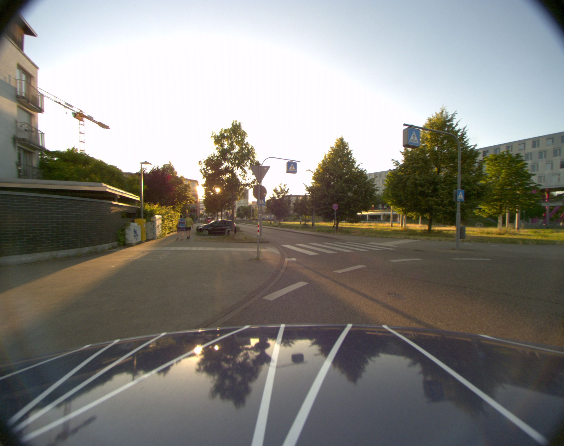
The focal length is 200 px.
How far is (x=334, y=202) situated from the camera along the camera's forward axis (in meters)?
21.7

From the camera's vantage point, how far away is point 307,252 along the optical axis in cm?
1075

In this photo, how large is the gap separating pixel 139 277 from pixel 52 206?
12.8ft

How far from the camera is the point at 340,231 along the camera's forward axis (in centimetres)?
2373

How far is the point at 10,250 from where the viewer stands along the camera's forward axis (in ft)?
17.3

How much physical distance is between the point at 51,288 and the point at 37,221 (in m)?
2.92

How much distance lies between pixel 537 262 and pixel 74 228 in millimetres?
17324

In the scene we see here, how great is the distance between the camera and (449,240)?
1429cm

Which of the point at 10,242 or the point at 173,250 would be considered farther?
the point at 173,250

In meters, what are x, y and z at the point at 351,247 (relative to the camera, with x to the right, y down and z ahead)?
(4.29, 1.39, 12.50)

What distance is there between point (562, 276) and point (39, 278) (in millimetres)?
14289

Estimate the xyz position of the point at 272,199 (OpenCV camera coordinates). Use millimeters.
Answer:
(-2008, -5128, 39403)

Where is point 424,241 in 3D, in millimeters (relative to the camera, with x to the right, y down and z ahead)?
(10035, 1165, 14021)

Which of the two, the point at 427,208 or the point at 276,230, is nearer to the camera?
the point at 427,208

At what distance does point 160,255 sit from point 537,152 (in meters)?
103

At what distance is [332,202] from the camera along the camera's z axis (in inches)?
851

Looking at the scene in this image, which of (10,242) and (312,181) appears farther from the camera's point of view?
(312,181)

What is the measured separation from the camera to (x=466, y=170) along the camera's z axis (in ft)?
50.1

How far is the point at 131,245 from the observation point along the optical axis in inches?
371

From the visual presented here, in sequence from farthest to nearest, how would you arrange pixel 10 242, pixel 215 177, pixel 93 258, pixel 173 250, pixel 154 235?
pixel 154 235 > pixel 215 177 > pixel 173 250 > pixel 93 258 > pixel 10 242

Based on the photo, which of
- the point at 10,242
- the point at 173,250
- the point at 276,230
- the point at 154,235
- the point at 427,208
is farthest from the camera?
the point at 276,230

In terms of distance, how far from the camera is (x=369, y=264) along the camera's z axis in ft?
25.1

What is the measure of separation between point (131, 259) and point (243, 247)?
5.66 m
